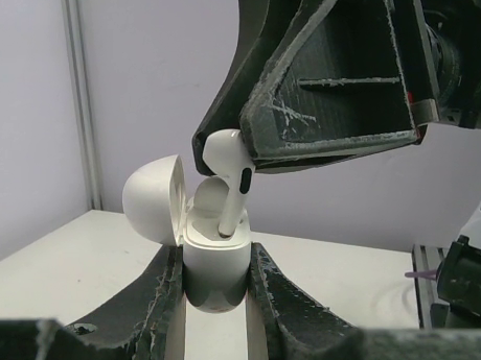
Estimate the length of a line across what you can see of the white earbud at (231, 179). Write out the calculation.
Actual size ≈ 2.7 cm
Edges: (222, 131), (240, 219)
Size in pixels = √((240 - 222)² + (219 - 131)²) = 90 px
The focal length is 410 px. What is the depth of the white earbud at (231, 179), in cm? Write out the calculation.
Depth = focal length × actual size / size in pixels = 410 × 2.7 / 90 = 12.3 cm
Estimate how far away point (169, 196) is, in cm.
12.0
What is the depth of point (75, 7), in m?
0.87
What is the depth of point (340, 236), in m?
0.83
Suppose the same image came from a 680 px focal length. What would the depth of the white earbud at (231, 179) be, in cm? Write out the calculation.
Depth = focal length × actual size / size in pixels = 680 × 2.7 / 90 = 20.4 cm
